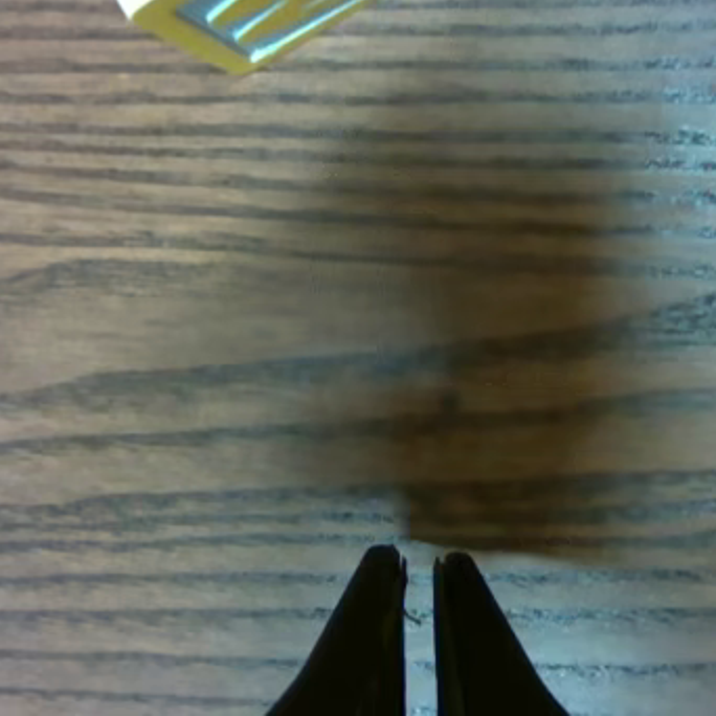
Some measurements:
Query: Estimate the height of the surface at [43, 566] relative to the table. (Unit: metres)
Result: 0.000 meters.
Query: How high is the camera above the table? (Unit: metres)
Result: 0.101 meters.
